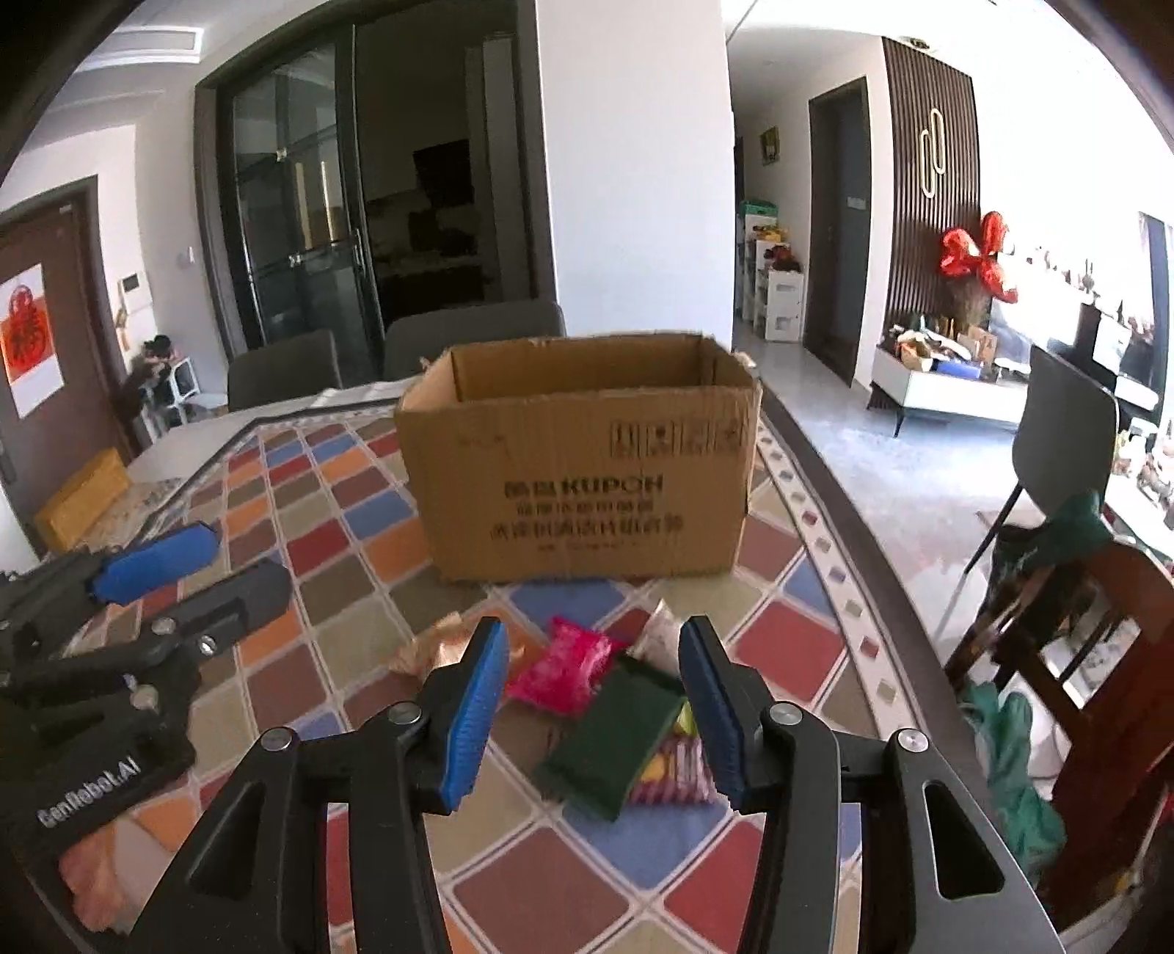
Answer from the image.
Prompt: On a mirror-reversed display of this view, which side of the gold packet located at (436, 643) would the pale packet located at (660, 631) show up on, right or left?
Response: left

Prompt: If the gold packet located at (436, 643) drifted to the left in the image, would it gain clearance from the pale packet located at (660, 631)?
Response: yes

